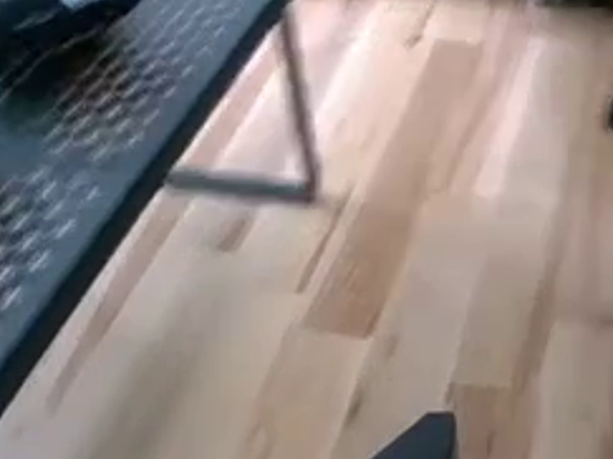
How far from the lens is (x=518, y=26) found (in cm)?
63.2

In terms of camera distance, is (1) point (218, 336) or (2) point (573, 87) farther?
(2) point (573, 87)

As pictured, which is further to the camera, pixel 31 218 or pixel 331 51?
pixel 331 51

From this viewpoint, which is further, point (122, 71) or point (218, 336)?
point (218, 336)

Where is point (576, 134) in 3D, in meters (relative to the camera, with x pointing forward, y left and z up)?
(0.524, -0.177, 0.064)

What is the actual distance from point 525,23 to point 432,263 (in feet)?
0.898

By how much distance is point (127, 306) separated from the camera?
1.508 feet

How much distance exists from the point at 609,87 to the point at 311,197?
0.231m

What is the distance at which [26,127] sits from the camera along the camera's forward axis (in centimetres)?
34.5

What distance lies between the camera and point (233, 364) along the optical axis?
0.420 m

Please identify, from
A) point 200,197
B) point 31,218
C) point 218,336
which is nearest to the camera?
point 31,218

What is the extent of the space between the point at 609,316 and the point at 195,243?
0.774 feet

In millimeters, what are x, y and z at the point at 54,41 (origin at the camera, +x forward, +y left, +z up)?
(390, 103, 78)

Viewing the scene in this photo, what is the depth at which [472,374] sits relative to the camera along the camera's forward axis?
15.44 inches

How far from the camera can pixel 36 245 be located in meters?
0.292

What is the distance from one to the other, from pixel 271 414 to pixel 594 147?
0.273m

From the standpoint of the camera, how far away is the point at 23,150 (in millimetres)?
333

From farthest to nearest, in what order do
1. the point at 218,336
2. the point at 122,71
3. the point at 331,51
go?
the point at 331,51 > the point at 218,336 > the point at 122,71

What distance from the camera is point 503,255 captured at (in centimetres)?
44.9

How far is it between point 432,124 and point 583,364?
219 millimetres

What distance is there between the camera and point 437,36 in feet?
2.067

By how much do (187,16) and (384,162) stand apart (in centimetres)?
17.0

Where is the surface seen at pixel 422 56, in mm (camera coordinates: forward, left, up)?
(611, -87, 126)
